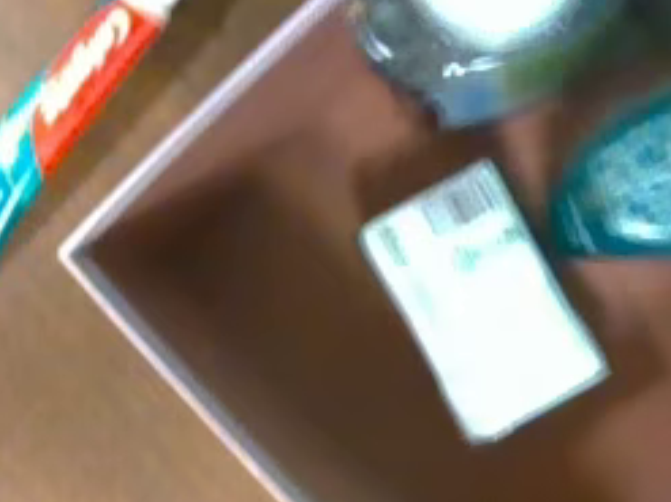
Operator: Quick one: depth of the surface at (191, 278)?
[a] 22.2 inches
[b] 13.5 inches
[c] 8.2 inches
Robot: b
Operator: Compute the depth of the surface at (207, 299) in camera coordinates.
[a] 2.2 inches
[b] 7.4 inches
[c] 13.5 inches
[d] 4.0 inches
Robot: c
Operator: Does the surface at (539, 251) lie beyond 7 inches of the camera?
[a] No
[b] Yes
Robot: b
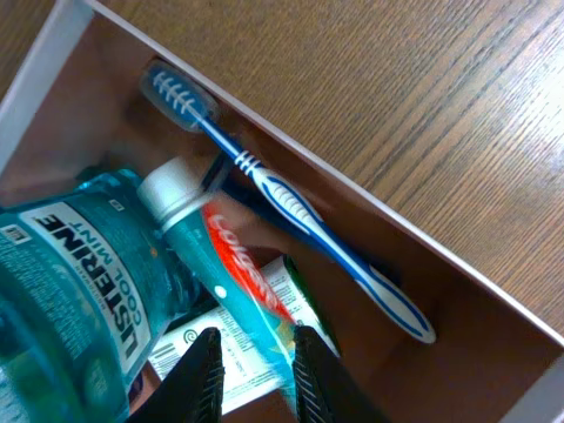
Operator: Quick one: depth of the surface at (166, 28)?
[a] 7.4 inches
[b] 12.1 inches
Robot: a
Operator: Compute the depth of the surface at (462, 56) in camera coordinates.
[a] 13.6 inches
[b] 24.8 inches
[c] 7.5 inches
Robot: c
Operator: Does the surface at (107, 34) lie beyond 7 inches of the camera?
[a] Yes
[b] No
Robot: b
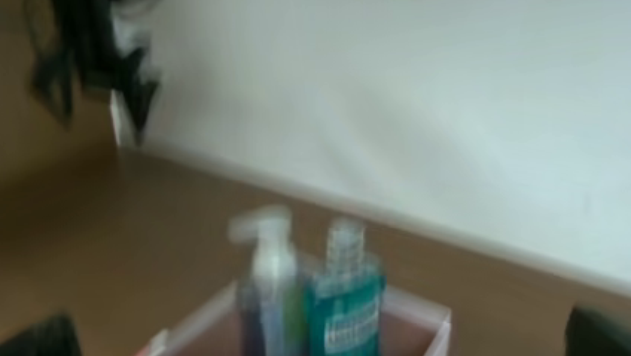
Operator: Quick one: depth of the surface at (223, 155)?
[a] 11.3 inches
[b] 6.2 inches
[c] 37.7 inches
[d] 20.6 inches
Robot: c
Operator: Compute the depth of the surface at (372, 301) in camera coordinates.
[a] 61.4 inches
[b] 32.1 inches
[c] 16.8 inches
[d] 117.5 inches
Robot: c
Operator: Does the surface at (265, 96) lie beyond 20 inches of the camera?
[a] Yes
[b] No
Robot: a
